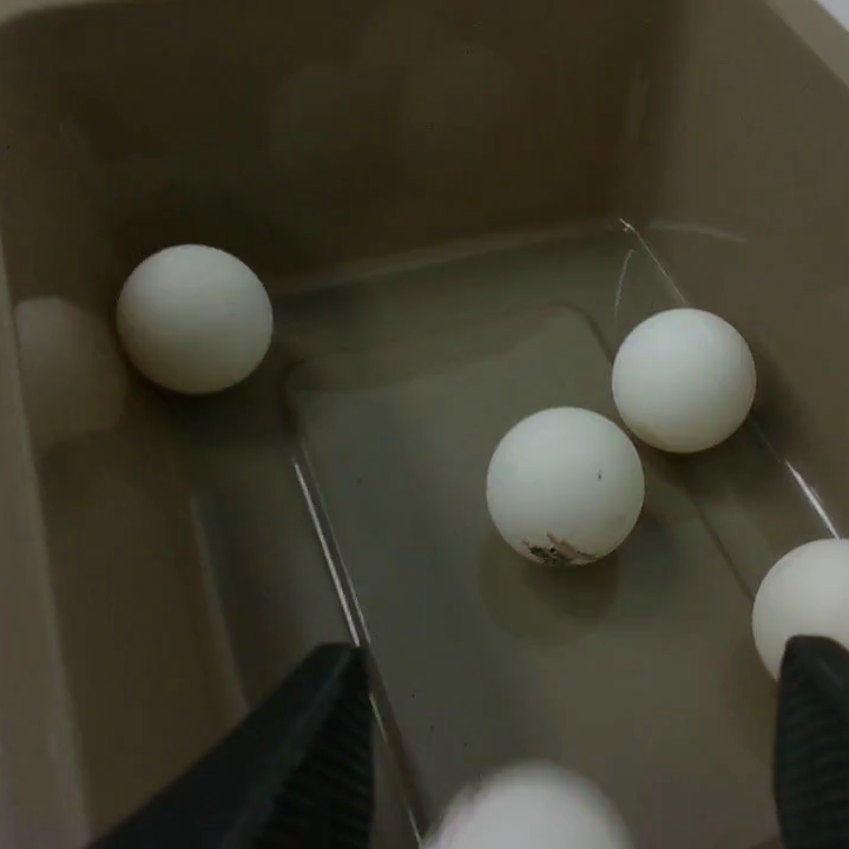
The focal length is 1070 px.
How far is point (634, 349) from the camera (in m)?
0.298
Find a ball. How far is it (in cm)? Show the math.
Pixel: (564, 467)
Edges: (486, 486), (643, 486)
Apparent span = 643 - 486 = 157 px
Real span ≈ 4.0 cm
Distance from the camera = focal length * real span / apparent span = 1070 * 4.0 / 157 = 27.3 cm
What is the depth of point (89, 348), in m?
0.249
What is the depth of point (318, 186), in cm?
33.4
